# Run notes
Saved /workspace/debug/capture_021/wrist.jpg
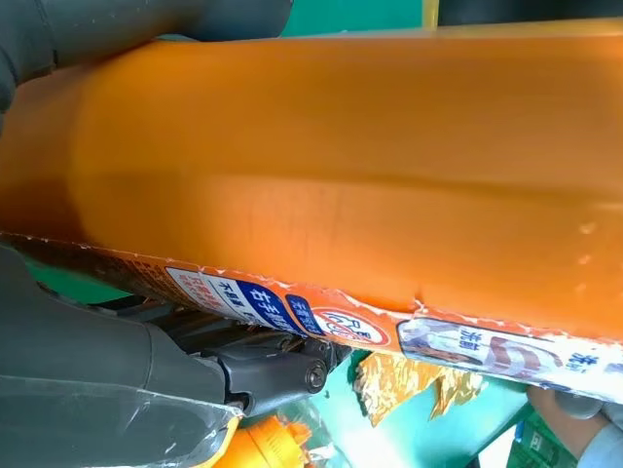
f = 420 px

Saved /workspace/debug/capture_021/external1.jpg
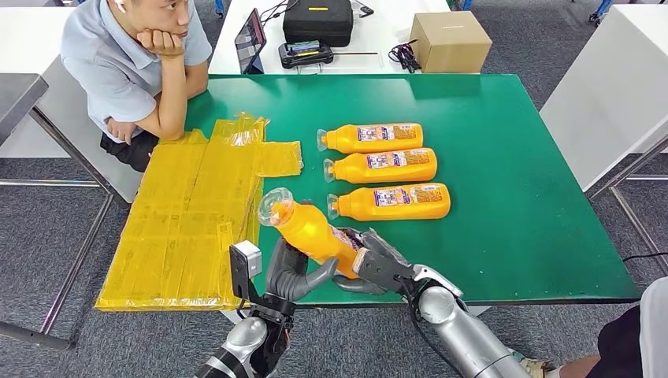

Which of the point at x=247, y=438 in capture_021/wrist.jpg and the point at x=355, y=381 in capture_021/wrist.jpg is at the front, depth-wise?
the point at x=247, y=438 in capture_021/wrist.jpg
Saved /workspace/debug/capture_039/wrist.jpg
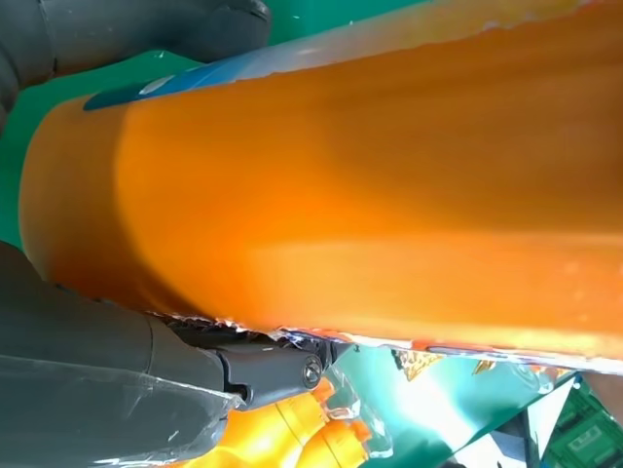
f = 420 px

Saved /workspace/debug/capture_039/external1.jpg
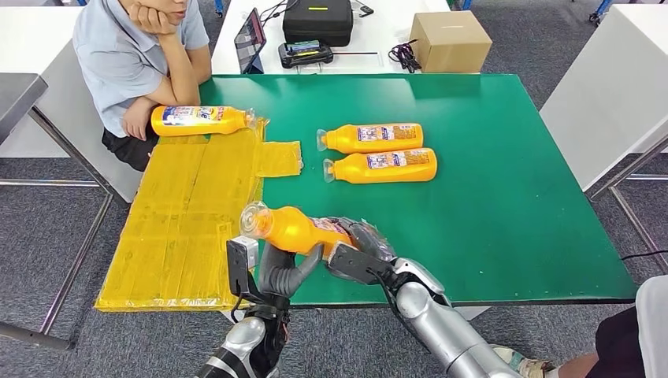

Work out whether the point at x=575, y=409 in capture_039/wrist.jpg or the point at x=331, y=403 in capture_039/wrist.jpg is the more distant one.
the point at x=575, y=409 in capture_039/wrist.jpg
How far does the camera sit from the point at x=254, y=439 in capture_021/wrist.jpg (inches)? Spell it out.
thirteen inches
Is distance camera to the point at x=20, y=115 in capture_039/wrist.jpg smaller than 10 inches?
yep
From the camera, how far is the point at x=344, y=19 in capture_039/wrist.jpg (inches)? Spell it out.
eight inches
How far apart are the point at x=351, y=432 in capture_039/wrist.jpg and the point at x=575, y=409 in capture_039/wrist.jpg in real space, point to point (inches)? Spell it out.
eighty-nine inches
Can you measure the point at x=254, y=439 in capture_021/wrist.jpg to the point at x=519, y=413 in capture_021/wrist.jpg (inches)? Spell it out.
twenty-four inches
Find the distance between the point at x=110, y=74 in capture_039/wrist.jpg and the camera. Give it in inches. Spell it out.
seven inches
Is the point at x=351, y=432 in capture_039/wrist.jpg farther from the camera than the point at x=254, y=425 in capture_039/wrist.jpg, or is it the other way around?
the point at x=351, y=432 in capture_039/wrist.jpg
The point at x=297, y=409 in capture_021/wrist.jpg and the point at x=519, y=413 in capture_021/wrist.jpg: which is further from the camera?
the point at x=519, y=413 in capture_021/wrist.jpg
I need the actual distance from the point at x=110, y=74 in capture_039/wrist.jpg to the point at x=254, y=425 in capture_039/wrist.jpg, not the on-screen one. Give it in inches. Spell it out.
nine inches
